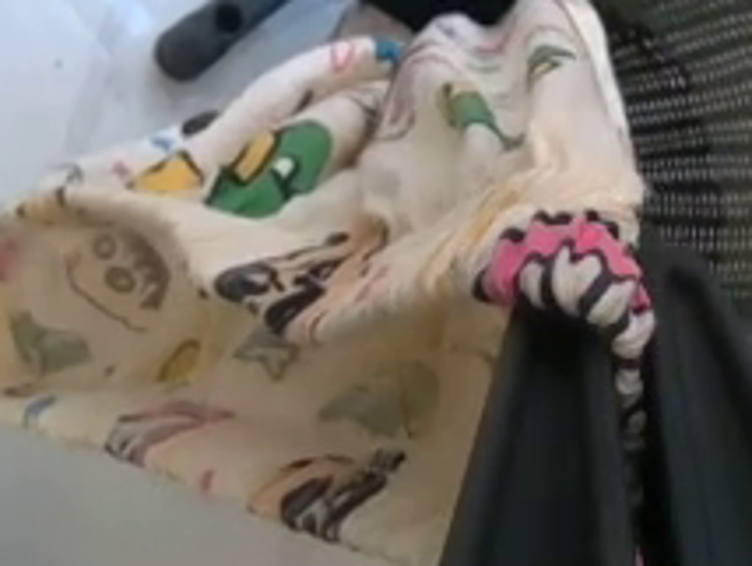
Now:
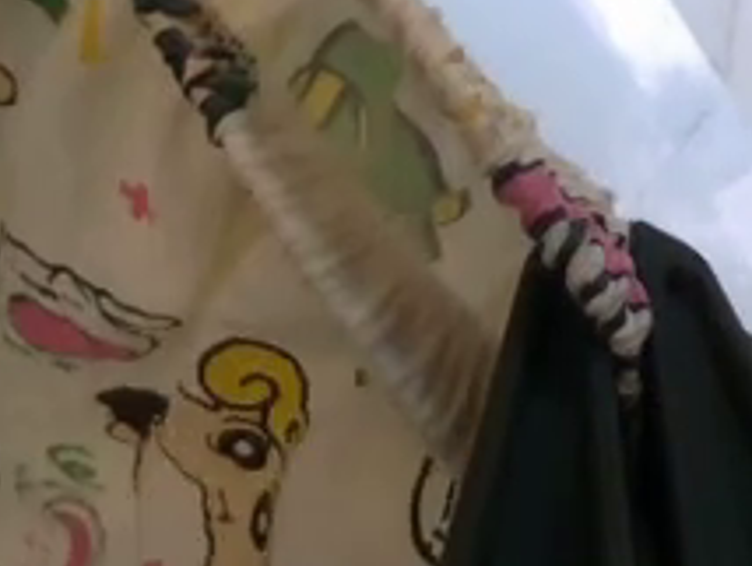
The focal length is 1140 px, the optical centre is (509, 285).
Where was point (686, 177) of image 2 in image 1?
out of view
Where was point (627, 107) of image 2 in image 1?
out of view
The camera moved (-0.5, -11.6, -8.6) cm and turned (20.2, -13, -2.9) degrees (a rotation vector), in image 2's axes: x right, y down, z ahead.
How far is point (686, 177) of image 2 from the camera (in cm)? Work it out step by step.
Same point in image 1: out of view, so can't triangulate
Estimated depth: about 119.7 cm
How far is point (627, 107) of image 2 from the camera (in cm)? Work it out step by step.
Same point in image 1: out of view, so can't triangulate
Estimated depth: about 119.6 cm
